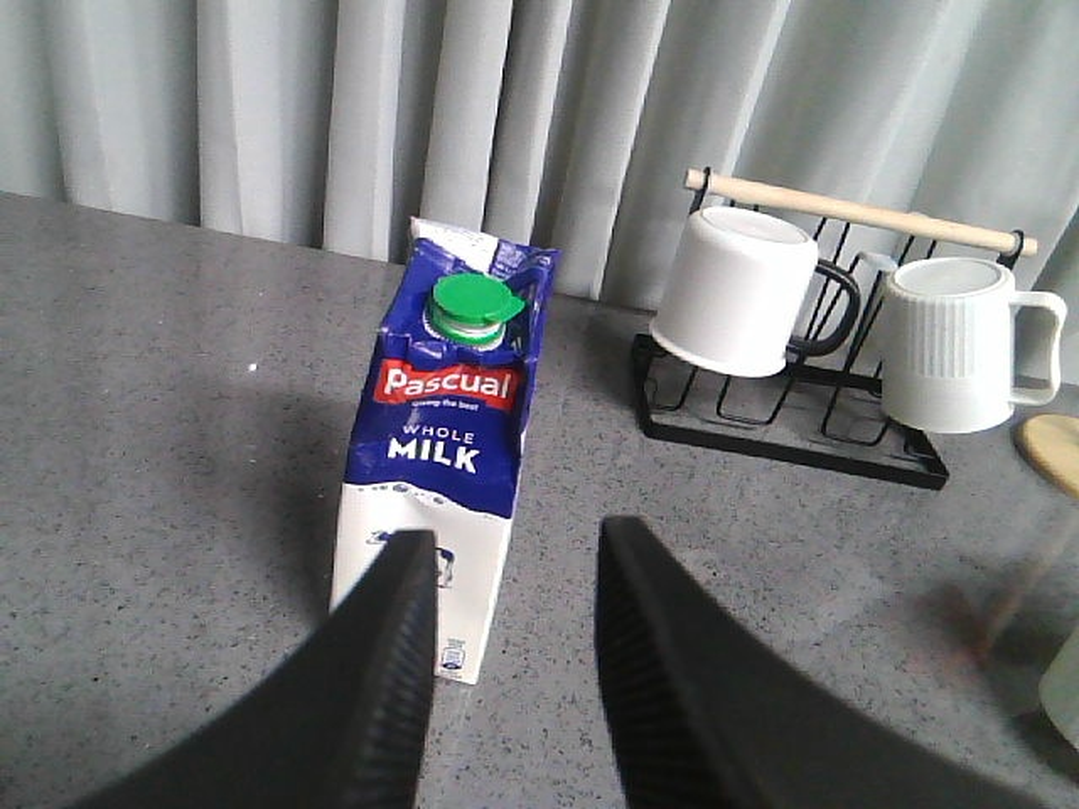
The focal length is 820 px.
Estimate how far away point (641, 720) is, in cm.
8.5
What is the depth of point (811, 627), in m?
0.476
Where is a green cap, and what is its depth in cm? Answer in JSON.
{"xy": [469, 310], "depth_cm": 30.6}
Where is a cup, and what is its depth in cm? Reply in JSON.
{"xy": [744, 268], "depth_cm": 51.3}
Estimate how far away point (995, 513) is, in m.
0.611
